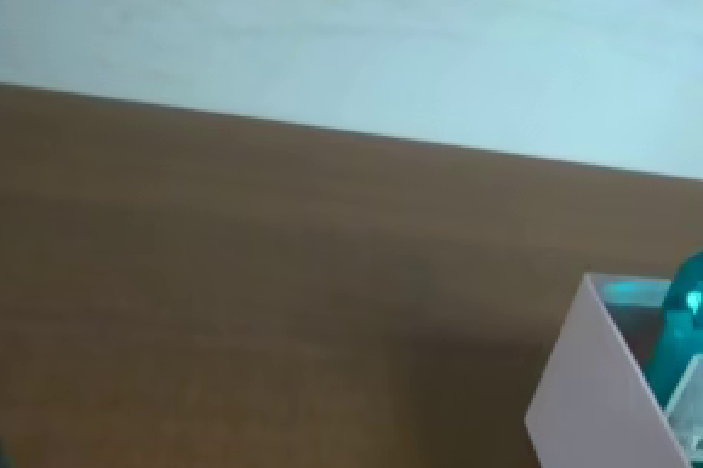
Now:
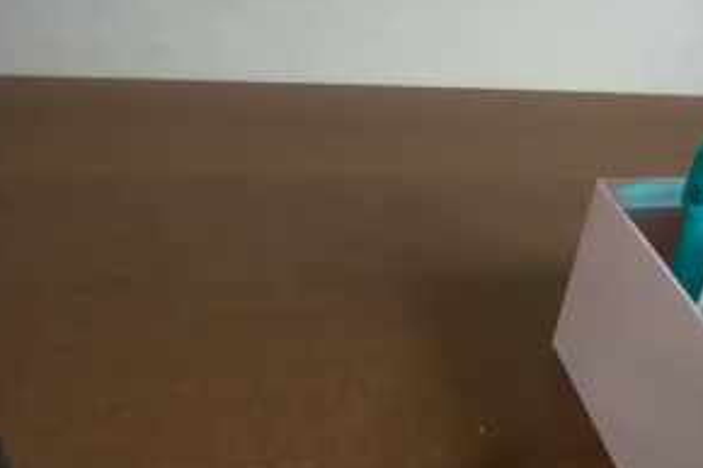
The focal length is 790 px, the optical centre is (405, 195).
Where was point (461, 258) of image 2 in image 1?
[446, 323]
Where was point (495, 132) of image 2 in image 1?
[492, 196]
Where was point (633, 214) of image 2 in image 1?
[615, 311]
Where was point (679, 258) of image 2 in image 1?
[654, 359]
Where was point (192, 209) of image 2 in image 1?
[191, 245]
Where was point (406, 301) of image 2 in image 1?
[388, 362]
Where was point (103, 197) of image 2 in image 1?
[105, 223]
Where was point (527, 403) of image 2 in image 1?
out of view
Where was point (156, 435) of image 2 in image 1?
out of view
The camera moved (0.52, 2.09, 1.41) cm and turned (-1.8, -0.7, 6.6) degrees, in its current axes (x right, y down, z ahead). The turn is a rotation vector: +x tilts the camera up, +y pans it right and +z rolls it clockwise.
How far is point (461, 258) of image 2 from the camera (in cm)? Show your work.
Same point in image 1: (446, 323)
Lens distortion: small
With the camera's turn undone = (446, 323) rotated by (1.8, 0.7, -6.6) degrees = (468, 292)
Shift in y = 292 - 258 = 34 px
Pixels from centre = 292 - 195 = 97 px
Depth = (focal length * move down - pixels from centre * move ahead) / shift = (790 * 2.09 - 97 * 1.41) / 34 = (1651.1 - 136.77) / 34 = 1514.33 / 34 = 44.5 cm
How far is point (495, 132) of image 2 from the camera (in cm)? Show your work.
Same point in image 1: (492, 196)
Lens distortion: small
With the camera's turn undone = (492, 196) rotated by (1.8, 0.7, -6.6) degrees = (500, 161)
Shift in y = 161 - 132 = 29 px
Pixels from centre = 161 - 195 = -34 px
Depth = (focal length * move down - pixels from centre * move ahead) / shift = (790 * 2.09 - (-34) * 1.41) / 29 = (1651.1 - (-47.94)) / 29 = 1699.04 / 29 = 58.6 cm
